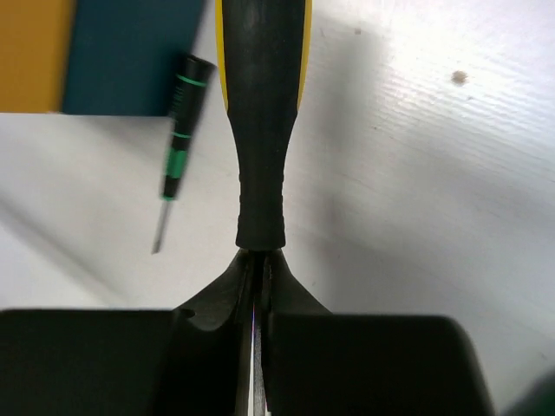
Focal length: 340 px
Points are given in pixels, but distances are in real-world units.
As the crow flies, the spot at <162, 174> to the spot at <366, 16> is 164 mm.
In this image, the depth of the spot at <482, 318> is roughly 180 mm.
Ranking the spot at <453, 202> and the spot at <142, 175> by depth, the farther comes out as the spot at <142, 175>.
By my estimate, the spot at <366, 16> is 168 mm from the camera.
